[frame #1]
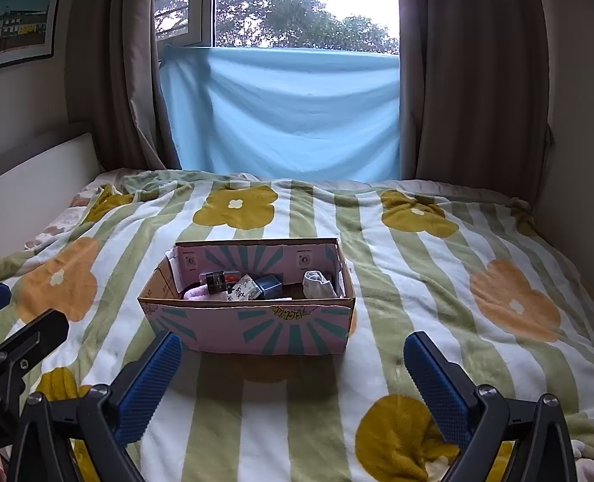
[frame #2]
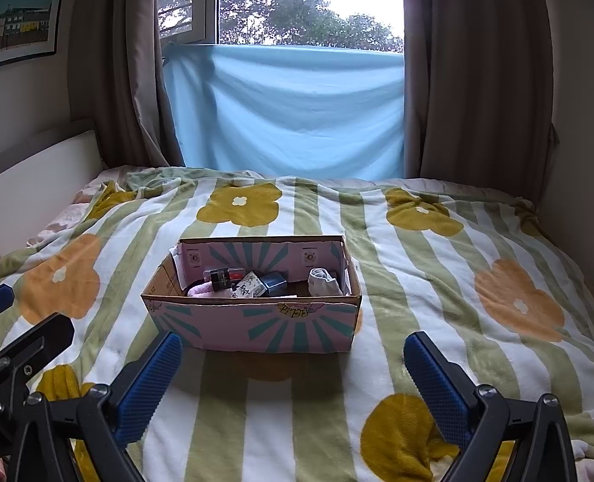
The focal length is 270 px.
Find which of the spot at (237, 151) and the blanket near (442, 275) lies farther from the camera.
the spot at (237, 151)
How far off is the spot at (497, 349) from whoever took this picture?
~32.6 cm
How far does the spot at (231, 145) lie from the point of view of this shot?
~118.9 cm
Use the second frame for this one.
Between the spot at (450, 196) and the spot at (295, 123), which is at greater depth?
the spot at (295, 123)
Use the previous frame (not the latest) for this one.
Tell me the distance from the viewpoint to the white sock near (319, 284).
~43.2 cm
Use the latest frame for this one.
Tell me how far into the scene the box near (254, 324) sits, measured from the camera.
~34.9 cm
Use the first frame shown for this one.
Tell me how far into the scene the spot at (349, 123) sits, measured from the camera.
~110.3 cm
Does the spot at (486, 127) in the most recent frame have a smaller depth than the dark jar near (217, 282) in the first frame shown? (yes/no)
no
